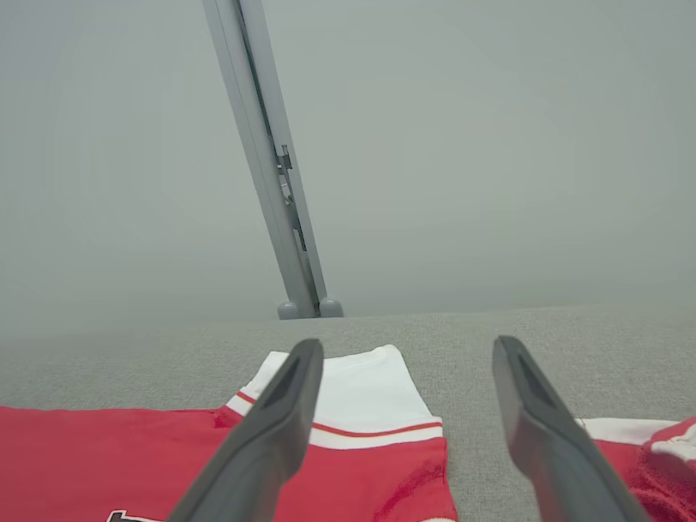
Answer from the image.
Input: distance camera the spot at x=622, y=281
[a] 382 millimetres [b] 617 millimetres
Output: [b] 617 millimetres
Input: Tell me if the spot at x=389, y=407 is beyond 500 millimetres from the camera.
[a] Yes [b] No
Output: [b] No
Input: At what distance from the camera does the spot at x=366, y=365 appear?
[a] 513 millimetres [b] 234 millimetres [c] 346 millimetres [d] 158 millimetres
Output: [c] 346 millimetres
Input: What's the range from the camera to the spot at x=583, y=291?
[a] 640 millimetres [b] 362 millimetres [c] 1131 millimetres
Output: [a] 640 millimetres
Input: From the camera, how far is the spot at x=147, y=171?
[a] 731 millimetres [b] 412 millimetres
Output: [a] 731 millimetres
